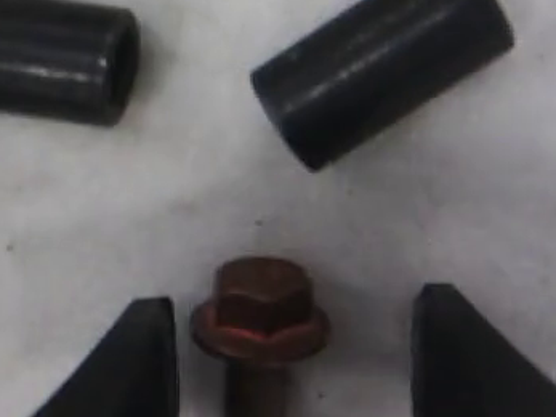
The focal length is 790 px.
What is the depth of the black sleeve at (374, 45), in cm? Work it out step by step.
Real size ≈ 1.7 cm
Opposite edges: (350, 8), (414, 108)
Size in the image = √((414 - 350)² + (108 - 8)²) = 119 px
Distance from the camera = focal length × real size / size in the image = 790 × 1.7 / 119 = 11.3 cm
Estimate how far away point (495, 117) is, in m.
0.122
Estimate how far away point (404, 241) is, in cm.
12.4
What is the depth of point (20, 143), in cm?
12.5
